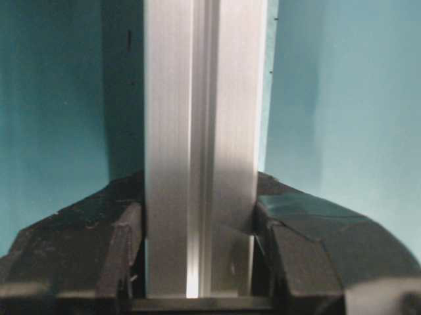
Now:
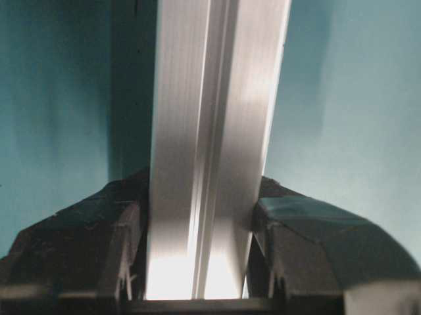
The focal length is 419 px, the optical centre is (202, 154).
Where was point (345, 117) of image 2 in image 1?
[333, 126]
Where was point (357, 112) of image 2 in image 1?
[345, 120]
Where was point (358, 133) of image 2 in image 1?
[349, 141]
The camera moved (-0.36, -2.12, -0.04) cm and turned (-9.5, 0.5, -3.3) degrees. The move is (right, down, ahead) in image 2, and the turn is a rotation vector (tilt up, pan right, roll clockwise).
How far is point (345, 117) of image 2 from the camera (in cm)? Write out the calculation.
In image 1: (333, 126)
Lens distortion: small
Without the rotation = (333, 126) rotated by (9.5, -0.5, 3.3) degrees = (336, 63)
Disparity in y = 63 - 117 = -54 px
Pixels from centre = 63 - 154 = -91 px
Depth = (focal length × move down - pixels from centre × move ahead) / disparity = (419 × (-2.12) - (-91) × (-0.04)) / (-54) = (-888.28 - 3.64) / (-54) = -891.92 / (-54) = 16.5 cm
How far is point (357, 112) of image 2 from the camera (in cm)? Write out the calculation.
In image 1: (345, 120)
Lens distortion: small
Without the rotation = (345, 120) rotated by (9.5, -0.5, 3.3) degrees = (348, 57)
Disparity in y = 57 - 112 = -55 px
Pixels from centre = 57 - 154 = -97 px
Depth = (focal length × move down - pixels from centre × move ahead) / disparity = (419 × (-2.12) - (-97) × (-0.04)) / (-55) = (-888.28 - 3.88) / (-55) = -892.16 / (-55) = 16.2 cm
